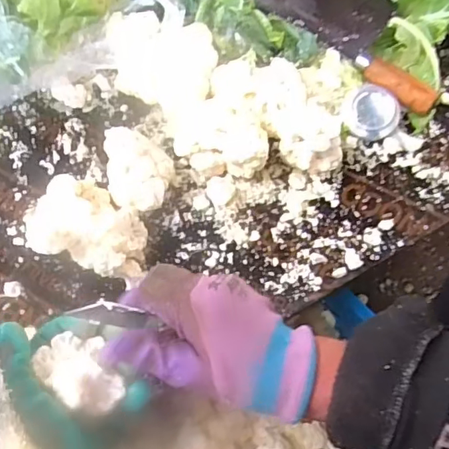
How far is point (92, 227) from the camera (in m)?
0.48
